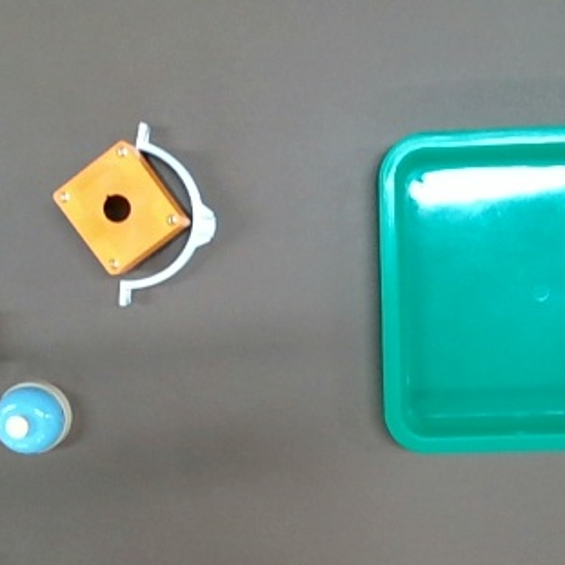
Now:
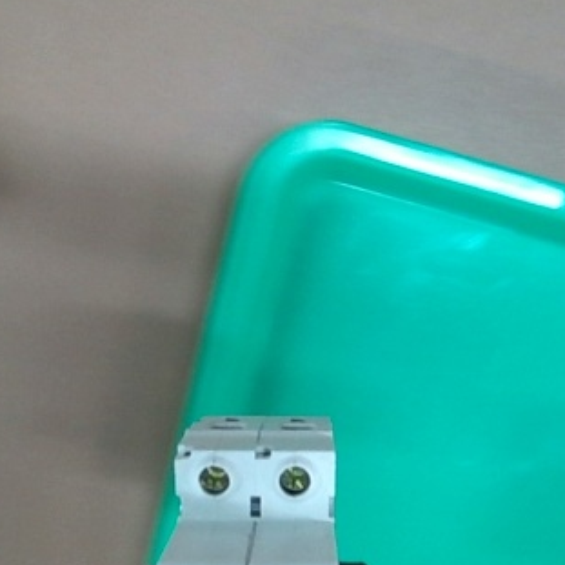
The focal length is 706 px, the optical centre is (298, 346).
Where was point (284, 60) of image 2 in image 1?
[377, 115]
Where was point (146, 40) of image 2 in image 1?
[305, 127]
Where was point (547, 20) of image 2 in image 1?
[506, 51]
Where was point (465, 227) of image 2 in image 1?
[498, 169]
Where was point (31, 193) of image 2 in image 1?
[265, 222]
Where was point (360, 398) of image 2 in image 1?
[470, 280]
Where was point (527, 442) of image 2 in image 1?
out of view
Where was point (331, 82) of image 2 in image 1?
[404, 117]
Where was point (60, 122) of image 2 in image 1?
[272, 181]
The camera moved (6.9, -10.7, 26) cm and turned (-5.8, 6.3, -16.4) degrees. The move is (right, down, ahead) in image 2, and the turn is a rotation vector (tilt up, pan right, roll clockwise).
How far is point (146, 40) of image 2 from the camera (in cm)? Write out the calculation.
Same point in image 1: (305, 127)
Lens distortion: small
With the camera's turn undone = (305, 127) rotated by (5.8, -6.3, 16.4) degrees = (301, 47)
Parallax in x = 301 - 146 = 155 px
Pixels from centre = 301 - 298 = 3 px
Depth = (focal length · move right - pixels from centre · move ahead) / parallax = (706 · 6.9 - 3 · 26) / 155 = (4871.4 - 78) / 155 = 4793.4 / 155 = 30.9 cm
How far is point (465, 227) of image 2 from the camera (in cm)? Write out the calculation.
Same point in image 1: (498, 169)
Lens distortion: small
With the camera's turn undone = (498, 169) rotated by (5.8, -6.3, 16.4) degrees = (473, 151)
Parallax in y = 151 - 227 = -76 px
Pixels from centre = 151 - 346 = -195 px
Depth = (focal length · move down - pixels from centre · move ahead) / parallax = (706 · (-10.7) - (-195) · 26) / (-76) = (-7554.2 - (-5070)) / (-76) = -2484.2 / (-76) = 32.7 cm
